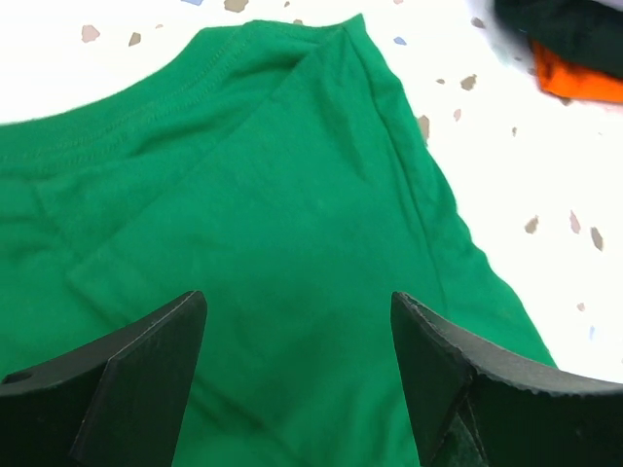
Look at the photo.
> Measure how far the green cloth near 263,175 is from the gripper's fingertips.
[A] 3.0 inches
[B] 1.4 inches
A
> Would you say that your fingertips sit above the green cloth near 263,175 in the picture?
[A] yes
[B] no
B
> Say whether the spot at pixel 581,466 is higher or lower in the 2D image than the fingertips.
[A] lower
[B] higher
A
